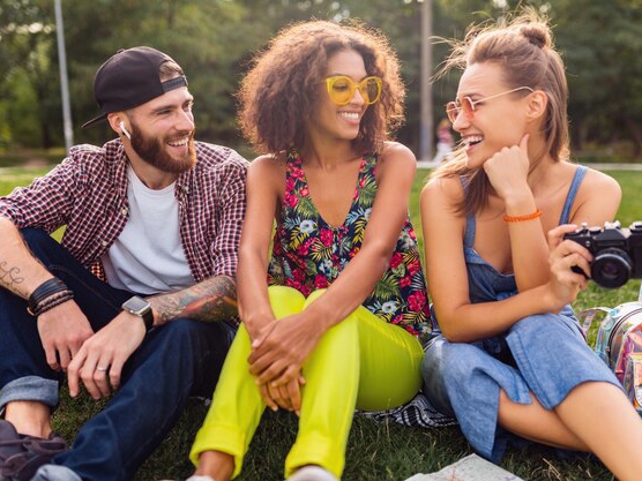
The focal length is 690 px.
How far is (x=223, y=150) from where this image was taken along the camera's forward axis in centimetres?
320

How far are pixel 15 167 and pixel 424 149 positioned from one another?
14094 mm

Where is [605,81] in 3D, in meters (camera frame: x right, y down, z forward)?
(11.76, -6.58, 28.74)

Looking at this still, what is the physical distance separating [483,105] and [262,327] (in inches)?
45.8

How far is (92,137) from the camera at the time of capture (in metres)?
30.4

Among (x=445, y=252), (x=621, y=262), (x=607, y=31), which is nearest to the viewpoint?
(x=621, y=262)

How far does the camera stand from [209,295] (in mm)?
2672

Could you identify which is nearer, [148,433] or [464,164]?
[148,433]

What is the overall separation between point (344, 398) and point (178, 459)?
814 millimetres

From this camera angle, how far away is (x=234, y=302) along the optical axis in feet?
9.16

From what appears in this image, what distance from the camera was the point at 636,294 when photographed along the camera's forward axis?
5.00 metres

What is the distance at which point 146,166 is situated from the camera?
3124 mm

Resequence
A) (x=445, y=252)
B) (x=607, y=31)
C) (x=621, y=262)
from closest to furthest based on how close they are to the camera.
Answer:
(x=621, y=262) < (x=445, y=252) < (x=607, y=31)

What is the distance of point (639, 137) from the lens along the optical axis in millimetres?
29983

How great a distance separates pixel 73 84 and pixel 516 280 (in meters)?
28.5

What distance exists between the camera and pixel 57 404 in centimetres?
252

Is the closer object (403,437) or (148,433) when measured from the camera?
(148,433)

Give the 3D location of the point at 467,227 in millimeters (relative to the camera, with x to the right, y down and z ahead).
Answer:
(575, -50, 2736)

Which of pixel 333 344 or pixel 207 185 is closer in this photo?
pixel 333 344

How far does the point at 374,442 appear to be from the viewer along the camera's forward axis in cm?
273

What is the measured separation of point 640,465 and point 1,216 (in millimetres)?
2449

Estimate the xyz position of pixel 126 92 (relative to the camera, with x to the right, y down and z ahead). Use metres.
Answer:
(-0.84, -0.64, 2.99)

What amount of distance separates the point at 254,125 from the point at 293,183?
34 cm
